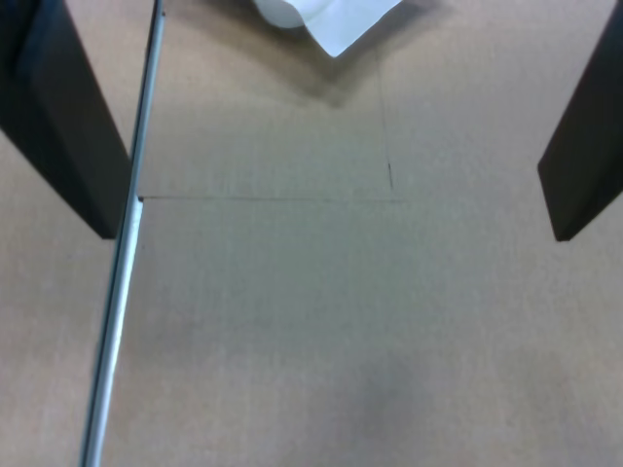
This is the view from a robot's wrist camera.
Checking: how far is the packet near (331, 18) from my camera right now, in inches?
7.2 inches
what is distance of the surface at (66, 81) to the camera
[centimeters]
9.1 centimeters
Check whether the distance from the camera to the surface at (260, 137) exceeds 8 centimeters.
Yes
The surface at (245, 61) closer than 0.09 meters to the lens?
No
